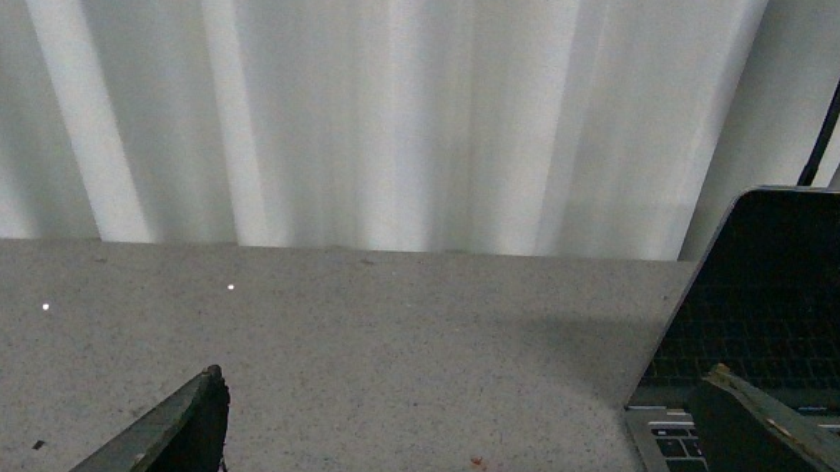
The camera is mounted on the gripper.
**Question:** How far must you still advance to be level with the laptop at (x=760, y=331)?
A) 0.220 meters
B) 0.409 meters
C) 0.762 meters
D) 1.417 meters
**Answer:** A) 0.220 meters

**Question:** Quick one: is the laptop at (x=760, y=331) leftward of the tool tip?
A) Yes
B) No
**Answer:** B) No

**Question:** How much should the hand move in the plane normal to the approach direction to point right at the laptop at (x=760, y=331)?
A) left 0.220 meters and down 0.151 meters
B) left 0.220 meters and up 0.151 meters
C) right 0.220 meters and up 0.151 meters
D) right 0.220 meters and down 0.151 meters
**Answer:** D) right 0.220 meters and down 0.151 meters

